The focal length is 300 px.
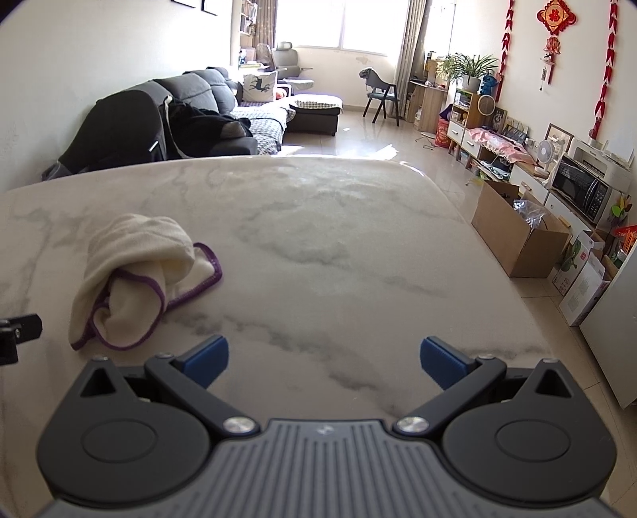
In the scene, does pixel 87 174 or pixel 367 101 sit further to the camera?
pixel 367 101

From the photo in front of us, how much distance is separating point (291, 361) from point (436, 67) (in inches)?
192.50

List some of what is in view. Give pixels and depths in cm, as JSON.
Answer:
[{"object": "cardboard box", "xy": [517, 235], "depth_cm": 135.7}, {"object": "towel", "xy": [135, 275], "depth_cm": 15.5}]

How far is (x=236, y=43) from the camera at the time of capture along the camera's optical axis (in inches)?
112.63

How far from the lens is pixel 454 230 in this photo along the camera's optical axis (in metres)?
0.294

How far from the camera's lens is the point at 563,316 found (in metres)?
1.230

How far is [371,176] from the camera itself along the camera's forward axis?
0.381 meters

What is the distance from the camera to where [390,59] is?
3.737m

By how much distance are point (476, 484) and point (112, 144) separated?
1.260 m

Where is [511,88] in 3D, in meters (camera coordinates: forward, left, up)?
(2.098, -1.791, 1.734)

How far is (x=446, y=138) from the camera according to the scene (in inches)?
123.16

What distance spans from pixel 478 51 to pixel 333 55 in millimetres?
2234

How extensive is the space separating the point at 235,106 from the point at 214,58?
0.824 metres

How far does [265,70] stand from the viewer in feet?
11.122

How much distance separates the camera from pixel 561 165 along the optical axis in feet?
4.650

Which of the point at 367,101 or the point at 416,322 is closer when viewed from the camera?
the point at 416,322

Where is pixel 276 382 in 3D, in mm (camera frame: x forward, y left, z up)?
(155, 29, -65)

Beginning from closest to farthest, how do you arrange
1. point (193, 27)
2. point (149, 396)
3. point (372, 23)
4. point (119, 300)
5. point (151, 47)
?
point (149, 396)
point (119, 300)
point (151, 47)
point (193, 27)
point (372, 23)
